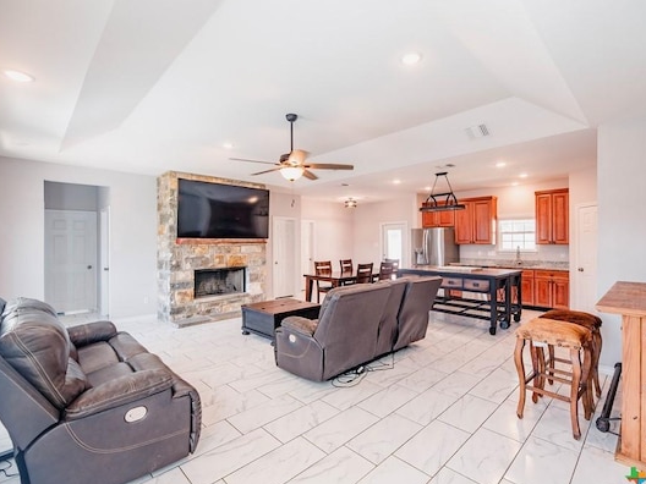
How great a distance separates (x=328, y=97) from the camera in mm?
3344

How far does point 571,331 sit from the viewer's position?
91.1 inches

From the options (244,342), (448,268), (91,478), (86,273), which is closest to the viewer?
(91,478)

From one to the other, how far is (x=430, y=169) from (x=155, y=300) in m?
5.31

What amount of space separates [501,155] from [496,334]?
247 centimetres

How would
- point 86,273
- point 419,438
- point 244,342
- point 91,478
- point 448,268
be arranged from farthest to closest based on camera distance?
1. point 86,273
2. point 448,268
3. point 244,342
4. point 419,438
5. point 91,478

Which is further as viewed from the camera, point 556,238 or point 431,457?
point 556,238

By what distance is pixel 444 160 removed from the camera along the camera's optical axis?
4.67 m

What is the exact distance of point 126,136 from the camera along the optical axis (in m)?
4.36

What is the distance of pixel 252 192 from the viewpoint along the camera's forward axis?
22.9 ft

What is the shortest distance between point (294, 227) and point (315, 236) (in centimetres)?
119

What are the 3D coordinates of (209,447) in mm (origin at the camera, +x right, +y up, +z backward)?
(-741, -1364, -2306)

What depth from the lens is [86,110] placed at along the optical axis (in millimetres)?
3378

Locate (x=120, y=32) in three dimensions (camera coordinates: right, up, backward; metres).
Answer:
(-1.18, 1.23, -2.06)

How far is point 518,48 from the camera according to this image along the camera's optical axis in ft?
7.19

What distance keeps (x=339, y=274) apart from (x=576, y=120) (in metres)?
5.33

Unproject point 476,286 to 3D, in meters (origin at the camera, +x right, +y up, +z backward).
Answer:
(2.31, -0.67, -5.00)

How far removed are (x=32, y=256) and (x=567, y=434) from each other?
22.0 ft

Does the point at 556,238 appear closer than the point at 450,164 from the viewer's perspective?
No

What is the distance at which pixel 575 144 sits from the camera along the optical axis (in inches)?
153

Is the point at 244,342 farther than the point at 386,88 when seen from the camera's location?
Yes

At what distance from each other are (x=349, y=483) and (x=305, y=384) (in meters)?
1.37

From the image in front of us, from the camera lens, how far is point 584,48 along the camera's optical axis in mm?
1994
